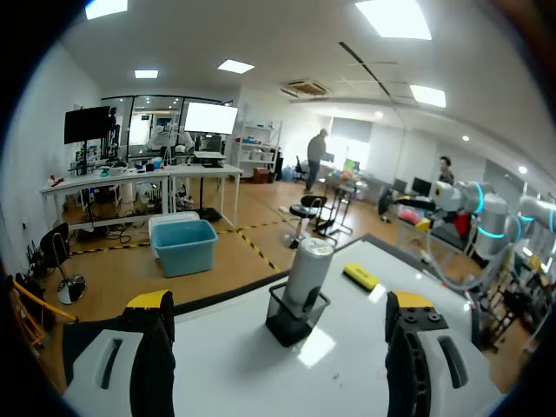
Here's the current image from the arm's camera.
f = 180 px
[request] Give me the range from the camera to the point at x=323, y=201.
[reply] 1925 mm
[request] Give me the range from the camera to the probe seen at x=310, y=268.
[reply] 224 mm
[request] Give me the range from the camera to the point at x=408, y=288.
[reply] 458 mm
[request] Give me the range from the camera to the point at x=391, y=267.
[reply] 569 mm
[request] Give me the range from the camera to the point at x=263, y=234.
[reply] 2266 mm
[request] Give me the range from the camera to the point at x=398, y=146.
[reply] 3858 mm
